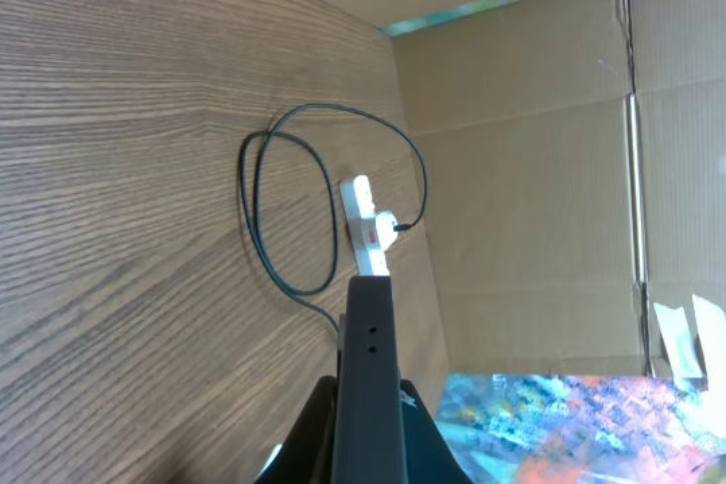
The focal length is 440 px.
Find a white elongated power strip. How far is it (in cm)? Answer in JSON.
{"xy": [369, 224], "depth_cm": 61.4}
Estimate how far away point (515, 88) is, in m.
0.87
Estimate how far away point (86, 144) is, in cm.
28.2
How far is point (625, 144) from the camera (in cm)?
83.1
